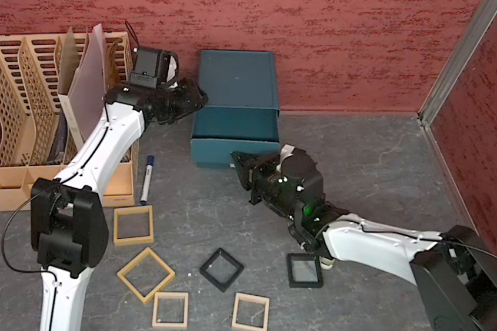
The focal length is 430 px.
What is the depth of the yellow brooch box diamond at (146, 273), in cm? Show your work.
Endpoints: (130, 257), (161, 289)
Actual span ≈ 9.8 cm
Apparent span = sqrt((161 - 130)^2 + (289 - 257)^2) = 45 px
Distance from the camera = focal length * actual span / apparent span = 430 * 9.8 / 45 = 93.6 cm
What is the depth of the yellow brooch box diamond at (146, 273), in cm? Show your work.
Endpoints: (130, 288), (161, 258)
Actual span ≈ 8.9 cm
Apparent span = sqrt((161 - 130)^2 + (288 - 258)^2) = 43 px
Distance from the camera = focal length * actual span / apparent span = 430 * 8.9 / 43 = 89.0 cm
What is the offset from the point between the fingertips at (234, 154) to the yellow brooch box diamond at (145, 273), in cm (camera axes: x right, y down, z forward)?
-19.1, 26.0, 4.2
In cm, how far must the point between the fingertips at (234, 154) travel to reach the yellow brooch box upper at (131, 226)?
31.2
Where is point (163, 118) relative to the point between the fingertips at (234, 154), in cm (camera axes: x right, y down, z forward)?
-14.9, -7.7, 0.7
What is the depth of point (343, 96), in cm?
123.0
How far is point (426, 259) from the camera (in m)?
0.497
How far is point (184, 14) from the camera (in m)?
1.019
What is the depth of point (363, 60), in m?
1.132
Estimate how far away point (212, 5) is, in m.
1.000
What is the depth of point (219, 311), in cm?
87.7
